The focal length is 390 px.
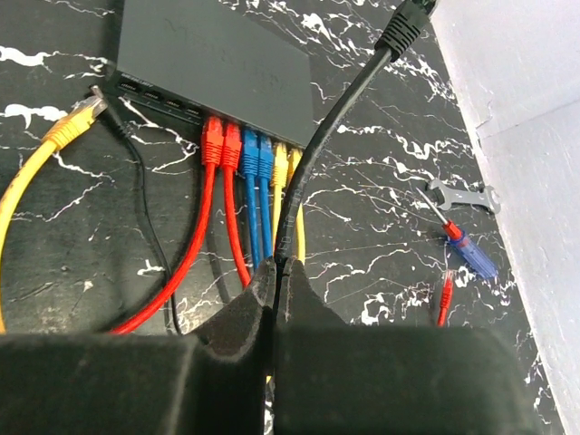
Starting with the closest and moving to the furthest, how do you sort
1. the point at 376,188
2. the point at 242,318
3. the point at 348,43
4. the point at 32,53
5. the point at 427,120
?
the point at 242,318 < the point at 32,53 < the point at 376,188 < the point at 348,43 < the point at 427,120

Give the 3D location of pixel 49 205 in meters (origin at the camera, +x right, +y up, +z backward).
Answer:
(-0.124, 0.006, -0.206)

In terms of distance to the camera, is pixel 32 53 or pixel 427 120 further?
pixel 427 120

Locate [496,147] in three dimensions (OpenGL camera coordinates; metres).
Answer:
(0.344, 0.117, -0.642)

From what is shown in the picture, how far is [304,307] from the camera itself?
9.4 centimetres

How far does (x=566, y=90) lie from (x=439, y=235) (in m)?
0.33

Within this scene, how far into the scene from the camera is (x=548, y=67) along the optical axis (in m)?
0.59

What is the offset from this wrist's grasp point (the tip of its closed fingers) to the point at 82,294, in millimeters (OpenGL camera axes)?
(-103, -21, -54)

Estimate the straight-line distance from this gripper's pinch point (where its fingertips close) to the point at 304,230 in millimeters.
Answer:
175

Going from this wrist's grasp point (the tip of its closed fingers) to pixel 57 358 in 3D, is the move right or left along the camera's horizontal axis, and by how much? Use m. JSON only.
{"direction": "left", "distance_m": 0.016}

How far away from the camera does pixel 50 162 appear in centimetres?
21.2

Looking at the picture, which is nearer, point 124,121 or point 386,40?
point 386,40

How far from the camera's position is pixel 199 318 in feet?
0.79

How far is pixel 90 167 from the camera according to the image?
22.6 centimetres

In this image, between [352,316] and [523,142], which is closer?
[352,316]

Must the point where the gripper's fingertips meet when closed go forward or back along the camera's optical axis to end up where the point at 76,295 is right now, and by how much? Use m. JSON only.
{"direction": "forward", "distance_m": 0.052}

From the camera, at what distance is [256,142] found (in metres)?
0.30

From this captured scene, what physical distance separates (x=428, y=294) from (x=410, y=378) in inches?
16.47

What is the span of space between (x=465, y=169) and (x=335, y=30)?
11.56 inches

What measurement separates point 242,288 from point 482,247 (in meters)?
0.42

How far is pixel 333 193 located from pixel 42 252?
0.770 ft

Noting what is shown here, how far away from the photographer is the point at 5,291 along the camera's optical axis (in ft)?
0.60

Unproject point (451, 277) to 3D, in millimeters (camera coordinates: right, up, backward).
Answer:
(180, -67, -429)

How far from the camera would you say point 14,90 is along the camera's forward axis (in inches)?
8.31

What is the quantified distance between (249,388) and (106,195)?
0.20m

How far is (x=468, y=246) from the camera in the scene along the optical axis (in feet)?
1.58

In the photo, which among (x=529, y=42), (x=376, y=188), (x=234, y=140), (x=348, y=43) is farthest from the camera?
(x=529, y=42)
